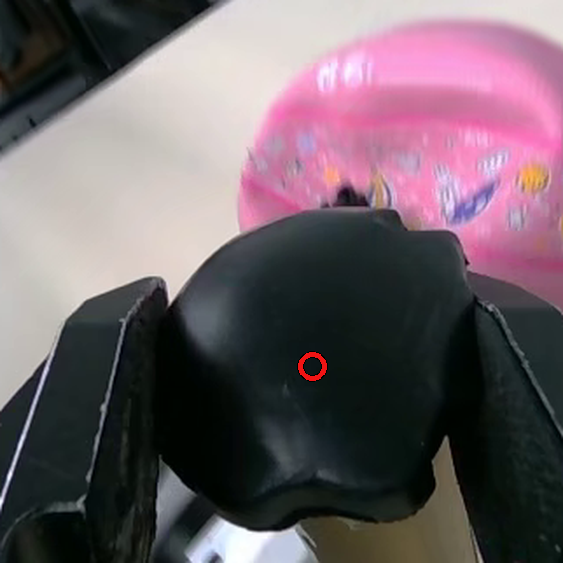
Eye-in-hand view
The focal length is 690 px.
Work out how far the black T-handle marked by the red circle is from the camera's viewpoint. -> 76 millimeters.
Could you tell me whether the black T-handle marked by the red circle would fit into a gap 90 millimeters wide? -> Yep.
